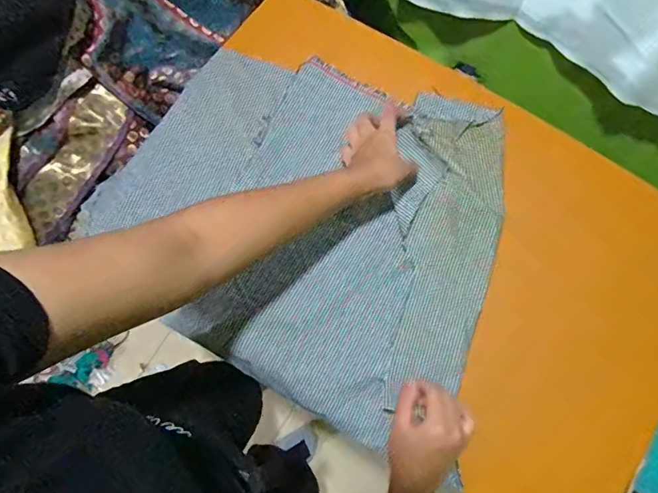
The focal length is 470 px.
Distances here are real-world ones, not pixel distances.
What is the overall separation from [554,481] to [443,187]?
0.463 m

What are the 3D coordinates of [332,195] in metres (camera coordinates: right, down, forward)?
(0.004, -0.051, 0.462)

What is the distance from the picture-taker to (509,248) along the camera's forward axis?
0.820 meters

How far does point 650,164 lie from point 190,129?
844mm

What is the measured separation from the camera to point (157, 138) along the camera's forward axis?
0.649 m

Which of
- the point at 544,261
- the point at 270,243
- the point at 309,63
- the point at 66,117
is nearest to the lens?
the point at 270,243

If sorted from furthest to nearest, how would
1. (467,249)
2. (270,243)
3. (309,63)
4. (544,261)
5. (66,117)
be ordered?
1. (544,261)
2. (66,117)
3. (309,63)
4. (467,249)
5. (270,243)

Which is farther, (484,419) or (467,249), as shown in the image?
(484,419)

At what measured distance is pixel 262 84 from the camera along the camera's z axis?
65.1 cm

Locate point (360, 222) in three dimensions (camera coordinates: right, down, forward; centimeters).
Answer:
(4.2, -3.2, 61.5)

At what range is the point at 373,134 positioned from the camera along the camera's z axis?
566 mm

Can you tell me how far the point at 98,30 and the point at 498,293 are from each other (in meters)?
0.757

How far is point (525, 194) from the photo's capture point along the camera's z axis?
2.624 ft

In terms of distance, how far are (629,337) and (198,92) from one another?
72.4 centimetres

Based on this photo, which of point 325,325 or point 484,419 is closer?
point 325,325

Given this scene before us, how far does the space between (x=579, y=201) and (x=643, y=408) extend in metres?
0.323

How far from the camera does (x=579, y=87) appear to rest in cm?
83.3

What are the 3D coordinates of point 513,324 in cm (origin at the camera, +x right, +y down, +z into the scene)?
(32.1, 13.6, 80.5)

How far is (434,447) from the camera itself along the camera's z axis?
45.1cm

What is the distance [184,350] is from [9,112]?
76.2cm

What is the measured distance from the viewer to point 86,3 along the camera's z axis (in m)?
0.636

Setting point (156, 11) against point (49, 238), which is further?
point (49, 238)

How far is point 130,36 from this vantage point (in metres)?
0.686
